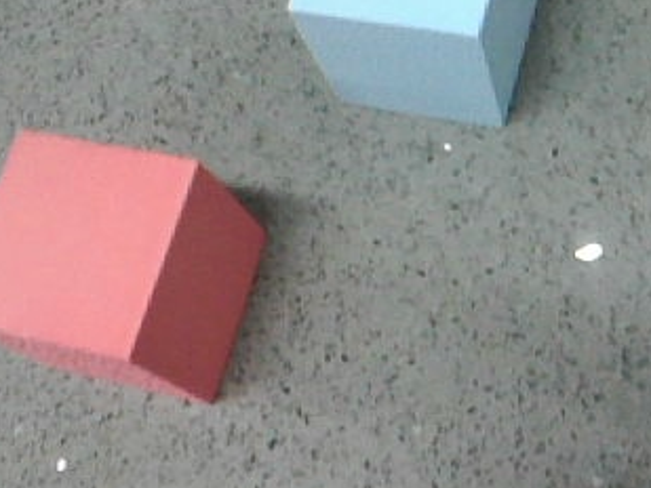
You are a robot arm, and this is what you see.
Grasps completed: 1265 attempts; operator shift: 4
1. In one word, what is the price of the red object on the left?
Unknown
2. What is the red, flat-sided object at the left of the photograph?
A red cube
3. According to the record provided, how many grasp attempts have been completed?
1265 attempts
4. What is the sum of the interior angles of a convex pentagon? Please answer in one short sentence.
The interior angles of a convex pentagon sum to 540 degrees.
5. Distance from the point at (x=397, y=423) to the red cube at (x=108, y=263)? Use centimeters. Number only.
9.9
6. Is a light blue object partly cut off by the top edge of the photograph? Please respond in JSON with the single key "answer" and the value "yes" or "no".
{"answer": "yes"}
